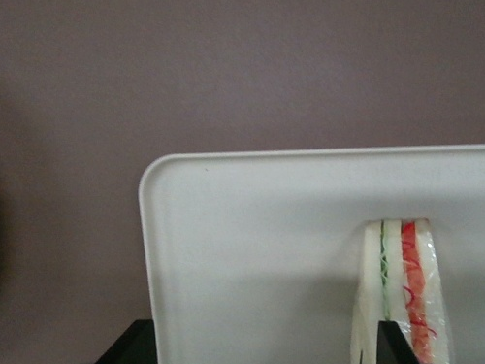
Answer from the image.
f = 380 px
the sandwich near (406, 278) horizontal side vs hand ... right
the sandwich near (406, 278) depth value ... 25.7cm
